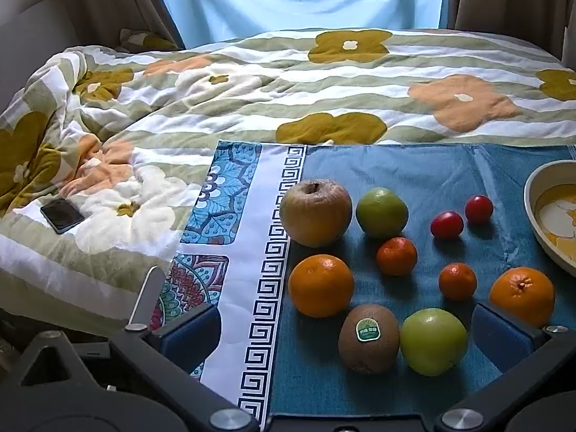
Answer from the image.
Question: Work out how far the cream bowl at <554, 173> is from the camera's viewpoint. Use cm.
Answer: ~45.2 cm

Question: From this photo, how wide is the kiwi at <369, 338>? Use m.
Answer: ~0.048 m

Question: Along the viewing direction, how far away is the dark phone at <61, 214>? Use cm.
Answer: ~74.1 cm

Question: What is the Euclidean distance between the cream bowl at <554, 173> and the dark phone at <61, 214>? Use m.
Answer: ~0.973 m

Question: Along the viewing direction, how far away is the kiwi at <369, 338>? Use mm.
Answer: ~299 mm

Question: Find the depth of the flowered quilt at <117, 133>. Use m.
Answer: ~0.977 m

